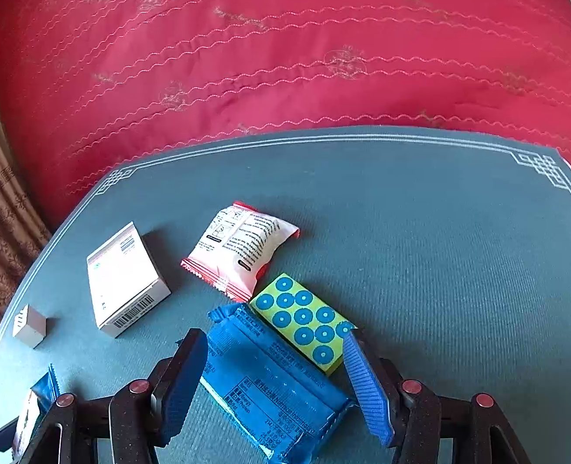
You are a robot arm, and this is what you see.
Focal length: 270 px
Measured in 3D, the distance from point (408, 168) to point (90, 313) is 32.9cm.
In this photo, of point (408, 168) and point (432, 291), the more distant one is point (408, 168).
Measured point to point, point (442, 321) and point (432, 291) are 2.1cm apart.
